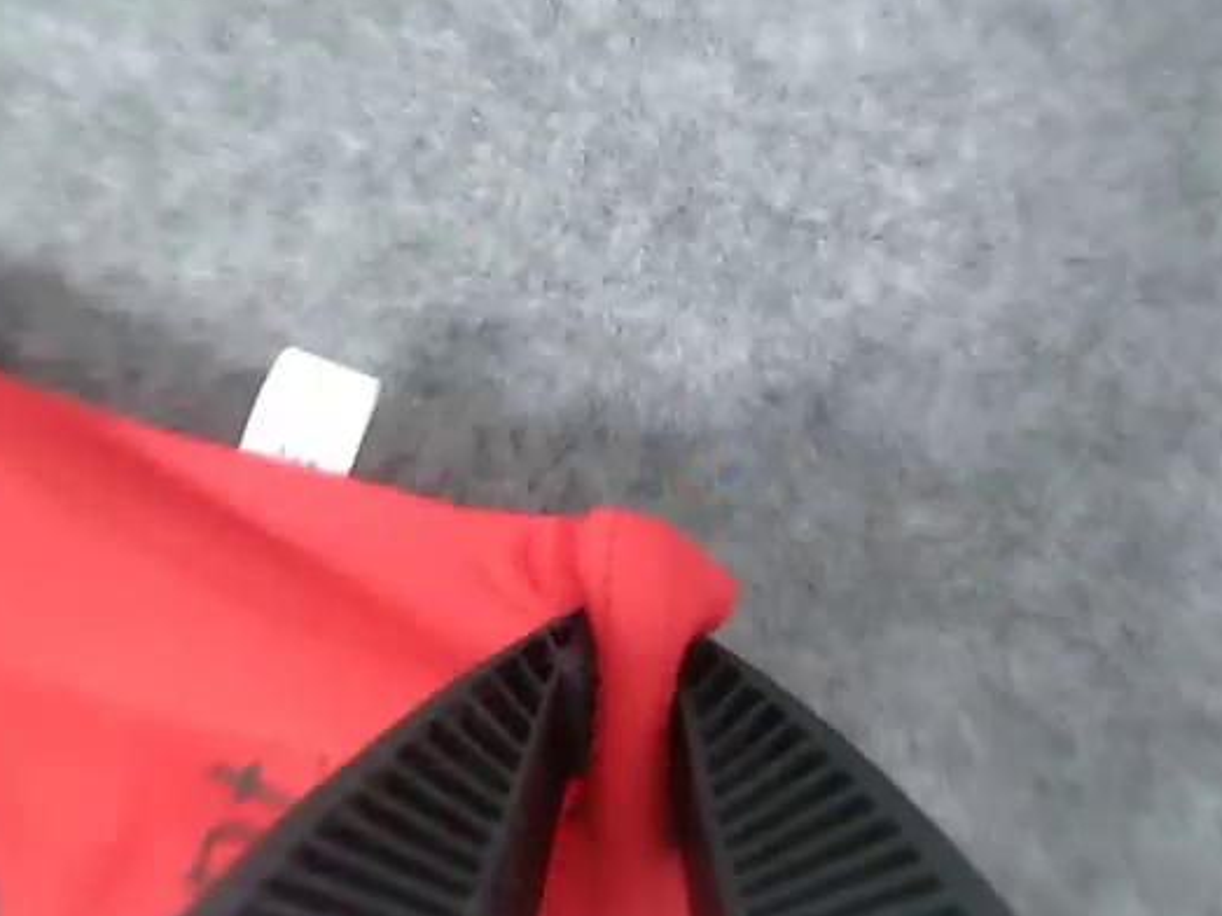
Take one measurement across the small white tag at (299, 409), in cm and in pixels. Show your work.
Physical size ≈ 1.7 cm
Opposite edges: (259, 394), (363, 435)
Size in pixels = sqrt((363 - 259)^2 + (435 - 394)^2) = 112 px
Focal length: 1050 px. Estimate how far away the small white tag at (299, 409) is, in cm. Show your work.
Depth = focal length * physical size / size in pixels = 1050 * 1.7 / 112 = 15.9 cm
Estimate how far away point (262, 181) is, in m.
0.164
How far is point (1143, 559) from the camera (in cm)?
18.4
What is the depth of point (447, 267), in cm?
16.8
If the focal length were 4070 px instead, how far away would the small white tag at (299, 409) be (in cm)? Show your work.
Depth = focal length * physical size / size in pixels = 4070 * 1.7 / 112 = 61.8 cm
